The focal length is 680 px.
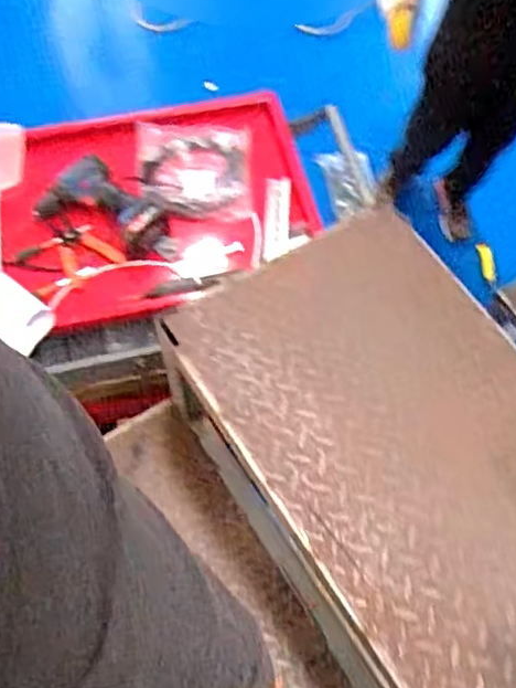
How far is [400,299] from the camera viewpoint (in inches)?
38.95

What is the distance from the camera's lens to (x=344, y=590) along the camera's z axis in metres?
0.80

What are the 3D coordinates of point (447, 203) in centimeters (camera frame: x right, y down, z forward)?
(67.6, -50.0, 244.8)

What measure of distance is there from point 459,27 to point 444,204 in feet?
2.04

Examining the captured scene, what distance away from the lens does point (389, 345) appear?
966 millimetres

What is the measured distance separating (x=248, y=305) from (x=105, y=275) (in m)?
0.36

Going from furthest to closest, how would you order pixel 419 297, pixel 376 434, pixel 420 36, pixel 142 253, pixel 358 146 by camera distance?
pixel 358 146 → pixel 420 36 → pixel 142 253 → pixel 419 297 → pixel 376 434

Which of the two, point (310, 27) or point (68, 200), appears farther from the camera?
point (310, 27)

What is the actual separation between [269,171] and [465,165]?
1272 millimetres

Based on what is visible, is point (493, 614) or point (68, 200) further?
point (68, 200)

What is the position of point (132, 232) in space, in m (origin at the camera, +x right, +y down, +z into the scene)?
(-0.222, -0.197, 1.209)

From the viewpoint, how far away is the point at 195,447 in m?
1.17

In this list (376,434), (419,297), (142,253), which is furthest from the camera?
(142,253)

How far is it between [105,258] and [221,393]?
465 mm

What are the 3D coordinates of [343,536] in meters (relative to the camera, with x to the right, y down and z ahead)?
(0.104, 0.233, 0.819)

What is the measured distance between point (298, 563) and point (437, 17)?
5.274 feet

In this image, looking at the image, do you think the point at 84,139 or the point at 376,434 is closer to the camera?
the point at 376,434

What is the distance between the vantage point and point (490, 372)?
0.95 meters

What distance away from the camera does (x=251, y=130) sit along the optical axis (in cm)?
136.2

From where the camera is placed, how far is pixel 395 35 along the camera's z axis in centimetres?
205.7

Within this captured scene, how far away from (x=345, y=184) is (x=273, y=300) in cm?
165.6

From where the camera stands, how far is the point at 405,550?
82.5cm

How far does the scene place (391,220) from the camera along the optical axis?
1.02 meters
